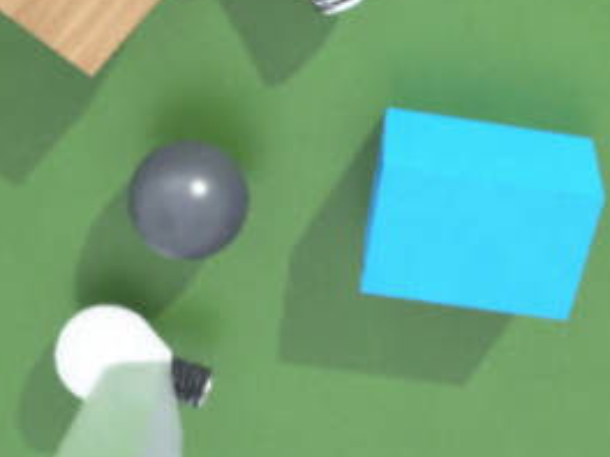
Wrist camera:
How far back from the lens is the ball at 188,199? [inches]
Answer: The ball at 188,199 sits about 15.7 inches away.
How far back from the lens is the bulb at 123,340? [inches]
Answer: The bulb at 123,340 sits about 17.6 inches away.
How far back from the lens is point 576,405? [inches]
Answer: Point 576,405 sits about 19.0 inches away.
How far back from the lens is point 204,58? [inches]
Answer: Point 204,58 sits about 16.2 inches away.
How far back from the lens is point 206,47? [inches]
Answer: Point 206,47 sits about 16.1 inches away.
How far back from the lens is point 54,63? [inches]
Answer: Point 54,63 sits about 16.4 inches away.
